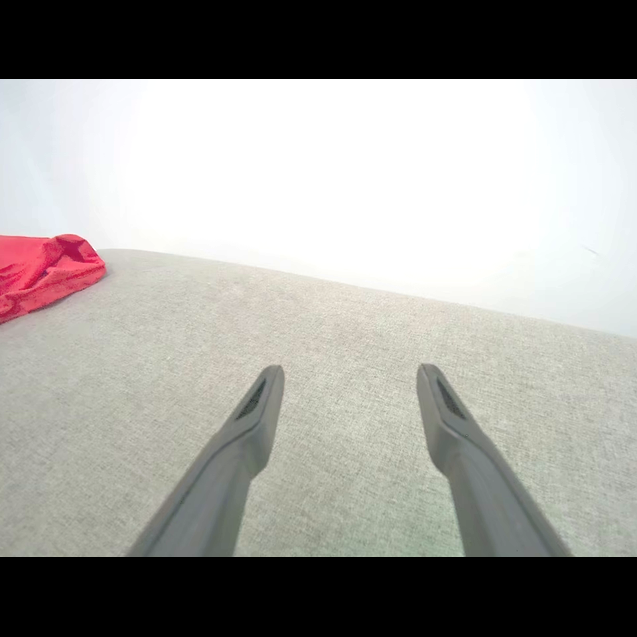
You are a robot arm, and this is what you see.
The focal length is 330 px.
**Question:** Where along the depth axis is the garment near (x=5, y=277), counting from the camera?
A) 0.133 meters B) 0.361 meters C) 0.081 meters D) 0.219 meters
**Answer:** B

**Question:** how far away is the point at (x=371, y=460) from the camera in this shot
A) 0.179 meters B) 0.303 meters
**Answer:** A

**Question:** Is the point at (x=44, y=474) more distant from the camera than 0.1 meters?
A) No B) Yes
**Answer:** B

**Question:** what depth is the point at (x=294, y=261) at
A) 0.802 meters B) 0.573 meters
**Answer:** B

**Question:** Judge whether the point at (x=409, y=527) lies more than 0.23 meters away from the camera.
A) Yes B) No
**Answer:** B

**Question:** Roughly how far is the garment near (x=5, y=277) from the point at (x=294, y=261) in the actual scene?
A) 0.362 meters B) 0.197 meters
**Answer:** A

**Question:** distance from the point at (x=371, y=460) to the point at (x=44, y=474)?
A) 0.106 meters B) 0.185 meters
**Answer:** B

